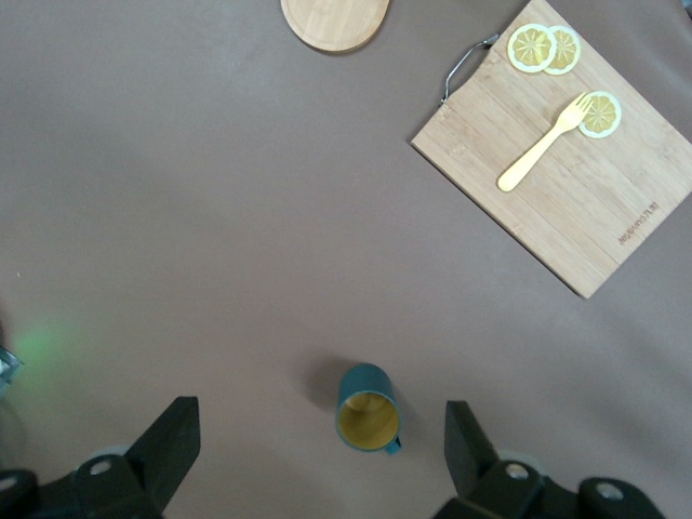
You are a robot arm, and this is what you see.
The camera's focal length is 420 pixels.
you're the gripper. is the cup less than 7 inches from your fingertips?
nope
